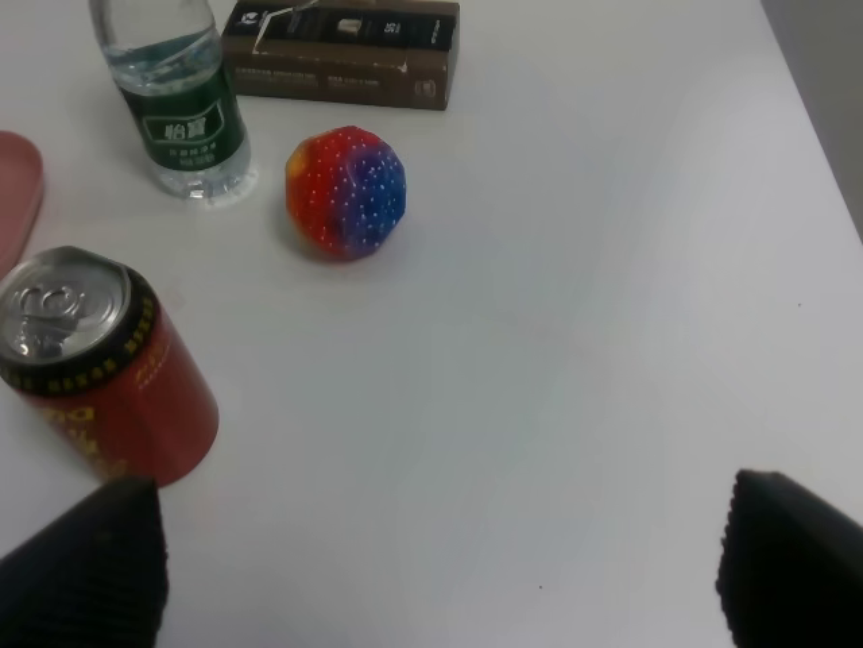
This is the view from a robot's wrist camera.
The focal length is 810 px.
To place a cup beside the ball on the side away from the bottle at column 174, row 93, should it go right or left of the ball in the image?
right
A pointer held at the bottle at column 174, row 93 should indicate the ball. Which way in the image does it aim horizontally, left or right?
right
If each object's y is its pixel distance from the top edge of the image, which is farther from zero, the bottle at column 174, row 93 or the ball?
the ball
